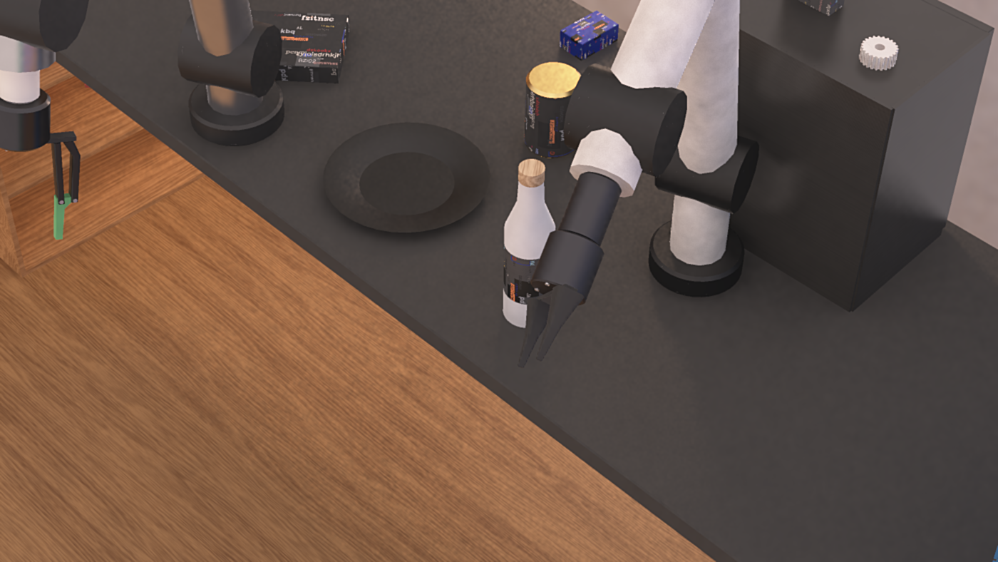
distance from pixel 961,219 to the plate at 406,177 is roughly 1.0 m
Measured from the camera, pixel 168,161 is 3.6 m away.
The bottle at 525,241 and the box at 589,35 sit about 0.6 m from each other.
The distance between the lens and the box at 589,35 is 2.6 m.
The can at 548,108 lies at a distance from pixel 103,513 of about 1.1 m.
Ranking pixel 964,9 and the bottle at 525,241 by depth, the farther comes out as pixel 964,9.
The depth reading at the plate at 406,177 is 2.4 m.
